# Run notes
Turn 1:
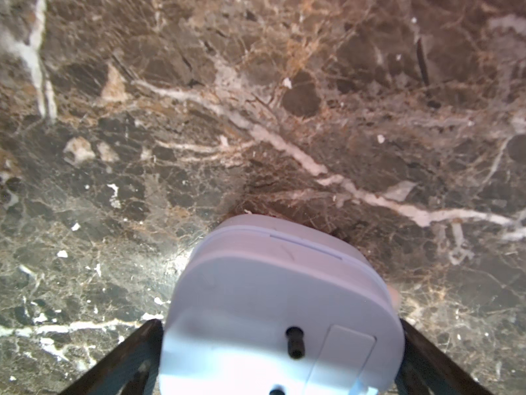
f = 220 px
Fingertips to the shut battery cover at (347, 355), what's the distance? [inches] Approximately 1.2 inches.
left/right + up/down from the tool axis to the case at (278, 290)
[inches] Right by 0.0 inches, then up by 1.1 inches.
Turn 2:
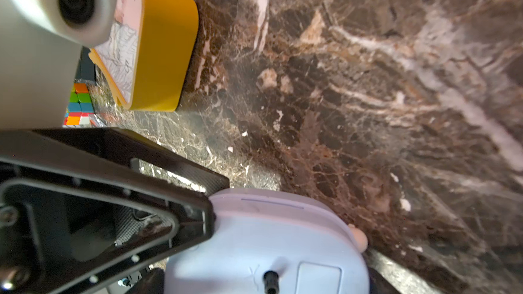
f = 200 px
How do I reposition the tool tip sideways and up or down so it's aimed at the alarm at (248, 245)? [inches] Left by 0.2 inches, then up by 1.0 inches.
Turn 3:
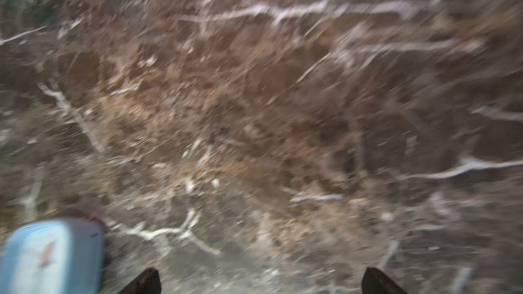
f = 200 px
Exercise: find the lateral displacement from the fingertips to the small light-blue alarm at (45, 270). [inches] Left by 8.6 inches.
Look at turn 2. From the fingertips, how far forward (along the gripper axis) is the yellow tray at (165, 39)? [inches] Approximately 4.4 inches.
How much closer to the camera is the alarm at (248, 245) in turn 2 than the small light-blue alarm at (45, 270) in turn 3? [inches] 5.0 inches.
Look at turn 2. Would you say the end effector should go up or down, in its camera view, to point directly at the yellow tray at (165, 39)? Up.
